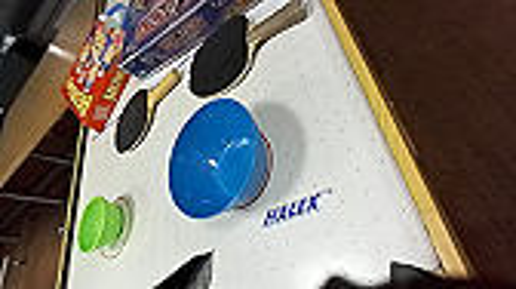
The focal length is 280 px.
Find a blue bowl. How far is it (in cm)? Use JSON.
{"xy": [216, 158], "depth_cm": 41.6}
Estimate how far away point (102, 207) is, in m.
0.528
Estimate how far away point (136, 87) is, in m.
0.690
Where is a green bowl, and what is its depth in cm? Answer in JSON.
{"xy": [99, 222], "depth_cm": 54.3}
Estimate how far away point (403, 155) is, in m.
0.252
